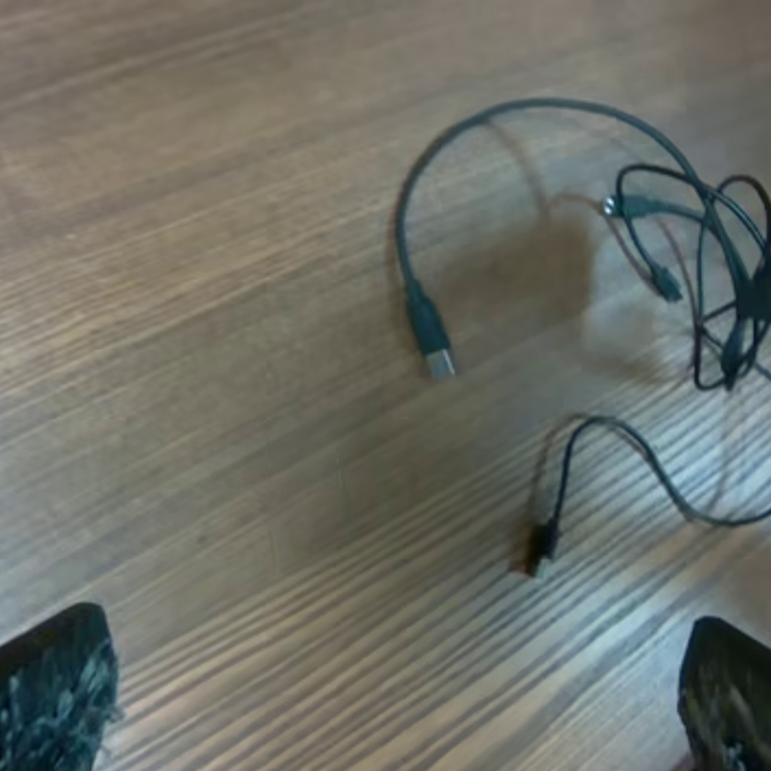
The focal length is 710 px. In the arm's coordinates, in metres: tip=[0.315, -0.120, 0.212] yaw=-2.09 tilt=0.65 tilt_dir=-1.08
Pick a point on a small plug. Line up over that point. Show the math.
Small plug: at (429, 326)
Spot straight below the gripper: (206, 512)
Gap right in the picture ≈ 0.101 m
Gap up in the picture ≈ 0.088 m
Picture right, in the arm's axes = (cos(yaw), sin(yaw)) = (cos(-2.09), sin(-2.09)) = (-0.496, -0.868)
Picture up, in the arm's axes = (-sin(yaw), cos(yaw)) = (0.868, -0.496)
Move = gap right · picture right + gap up · picture up = 0.101 · (-0.496, -0.868) + 0.088 · (0.868, -0.496) = (0.026, -0.131) m
Target = tip + move = (0.315, -0.120) + (0.026, -0.131) = (0.341, -0.251) m
Length of the move = √(0.026² + (-0.131)²) = 0.134 m
Lined up to begin with (within 0.02 m)? 0.134 ≥ 0.02, so no
